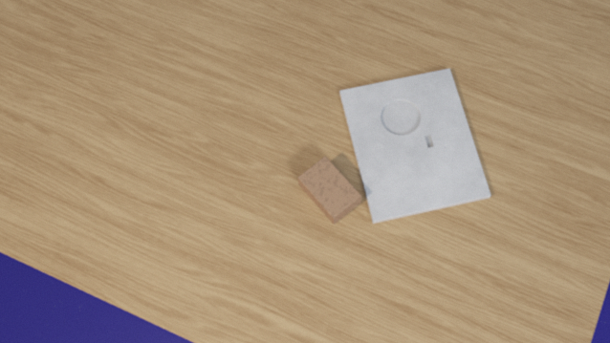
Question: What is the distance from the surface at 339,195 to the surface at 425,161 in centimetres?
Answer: 12.1

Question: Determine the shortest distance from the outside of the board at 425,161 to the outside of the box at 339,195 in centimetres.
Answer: 0.9

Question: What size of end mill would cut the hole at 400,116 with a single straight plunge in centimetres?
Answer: 5.2

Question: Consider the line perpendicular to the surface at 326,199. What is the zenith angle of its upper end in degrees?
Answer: 1

